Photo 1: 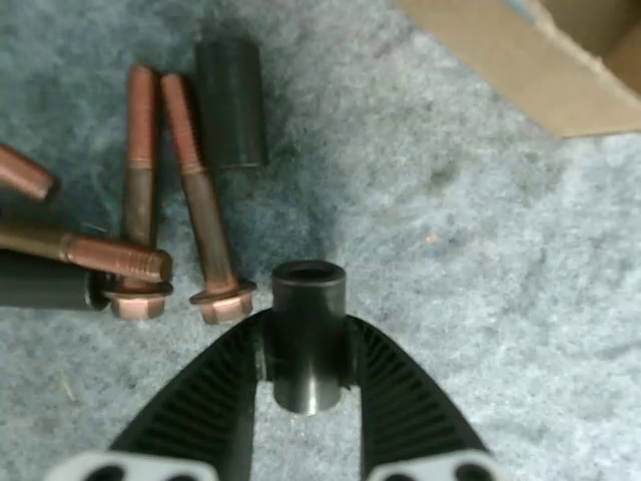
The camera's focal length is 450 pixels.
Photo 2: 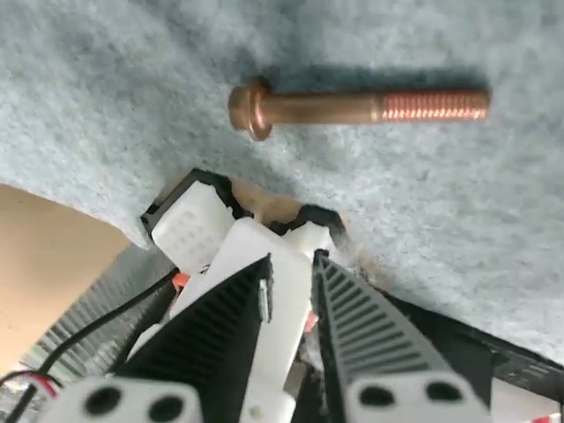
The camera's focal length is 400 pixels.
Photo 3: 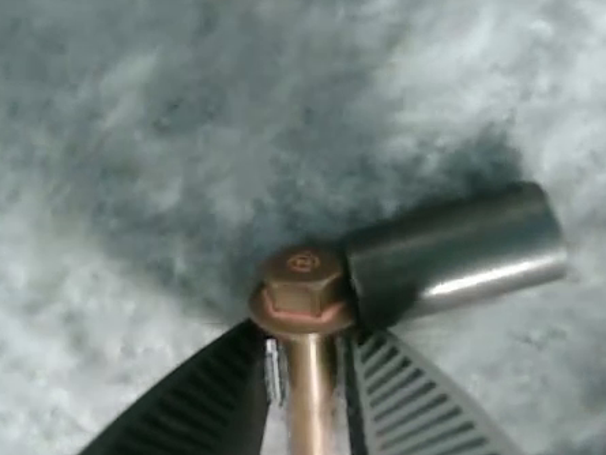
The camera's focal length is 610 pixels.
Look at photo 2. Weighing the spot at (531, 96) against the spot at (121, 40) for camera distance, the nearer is the spot at (531, 96).
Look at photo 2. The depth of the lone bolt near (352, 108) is 0.114 m.
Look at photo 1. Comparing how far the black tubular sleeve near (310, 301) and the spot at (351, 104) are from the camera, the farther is the spot at (351, 104).
